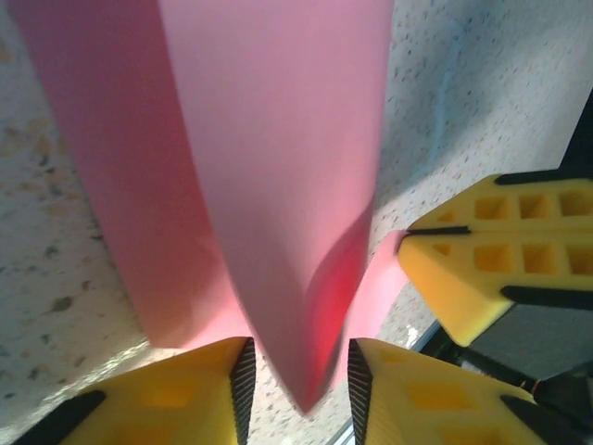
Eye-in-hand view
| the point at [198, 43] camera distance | 0.071 meters |
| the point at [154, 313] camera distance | 0.089 meters |
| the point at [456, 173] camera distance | 0.203 meters |
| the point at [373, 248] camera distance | 0.165 meters |
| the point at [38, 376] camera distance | 0.074 meters |
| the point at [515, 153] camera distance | 0.280 meters |
